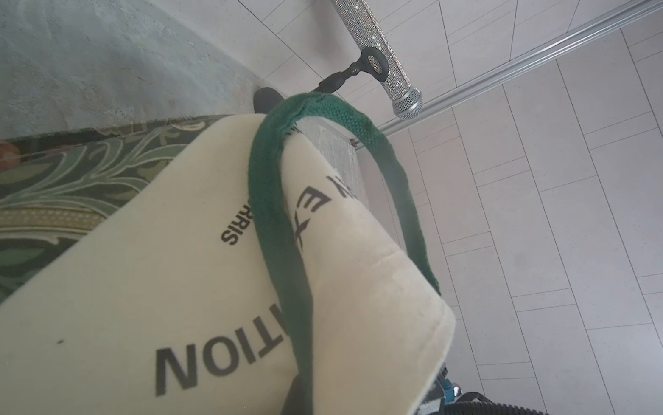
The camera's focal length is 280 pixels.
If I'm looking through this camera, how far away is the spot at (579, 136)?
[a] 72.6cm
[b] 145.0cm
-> a
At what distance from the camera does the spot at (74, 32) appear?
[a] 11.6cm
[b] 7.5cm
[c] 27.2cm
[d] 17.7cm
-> c
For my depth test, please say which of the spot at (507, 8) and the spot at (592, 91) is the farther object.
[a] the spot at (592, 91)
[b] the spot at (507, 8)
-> a
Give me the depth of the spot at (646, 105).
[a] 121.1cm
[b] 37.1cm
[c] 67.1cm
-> c
